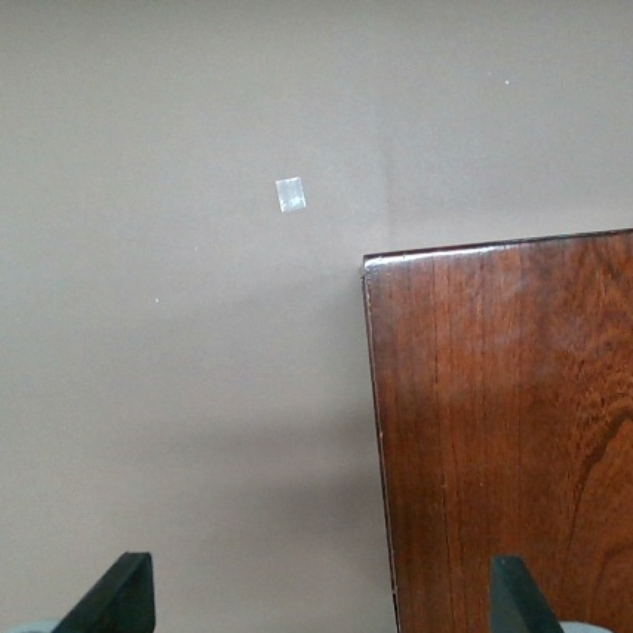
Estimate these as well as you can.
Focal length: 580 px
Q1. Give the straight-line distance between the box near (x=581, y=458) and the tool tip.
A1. About 26cm

